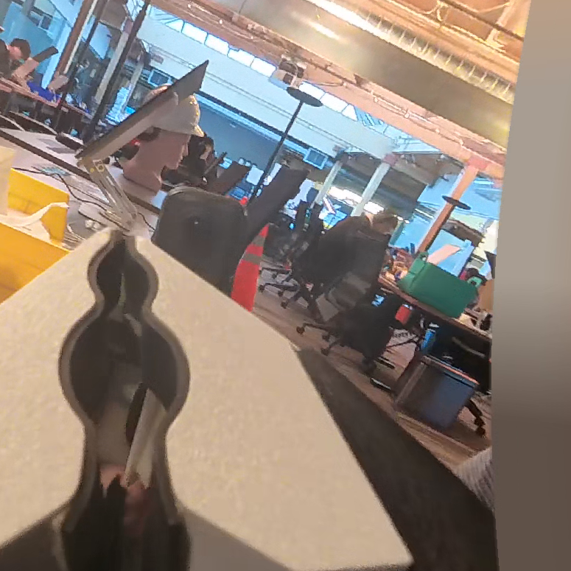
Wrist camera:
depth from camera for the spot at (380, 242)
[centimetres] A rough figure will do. roughly 503 centimetres
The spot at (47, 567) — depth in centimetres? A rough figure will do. roughly 6 centimetres
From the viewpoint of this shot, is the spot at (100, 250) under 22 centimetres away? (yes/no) yes
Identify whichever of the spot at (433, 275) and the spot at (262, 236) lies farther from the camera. the spot at (433, 275)
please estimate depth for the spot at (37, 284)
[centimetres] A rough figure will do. roughly 10 centimetres
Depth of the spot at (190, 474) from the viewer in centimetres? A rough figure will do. roughly 7 centimetres
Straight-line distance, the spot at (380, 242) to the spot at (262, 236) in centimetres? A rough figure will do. roughly 169 centimetres
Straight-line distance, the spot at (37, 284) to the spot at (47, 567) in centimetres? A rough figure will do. roughly 5 centimetres
